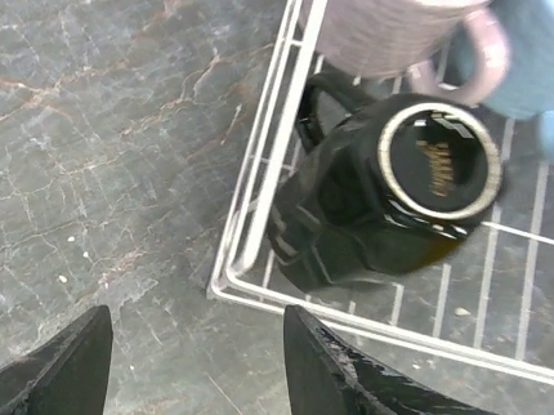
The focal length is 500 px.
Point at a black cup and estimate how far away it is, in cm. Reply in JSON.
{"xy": [392, 188], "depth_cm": 18.3}
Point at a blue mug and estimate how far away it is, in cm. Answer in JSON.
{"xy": [552, 14], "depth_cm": 24.4}
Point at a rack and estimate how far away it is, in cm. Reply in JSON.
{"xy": [514, 304], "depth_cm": 34.7}
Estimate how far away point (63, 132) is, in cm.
34.1
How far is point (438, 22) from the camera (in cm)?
25.0
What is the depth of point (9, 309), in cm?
31.7
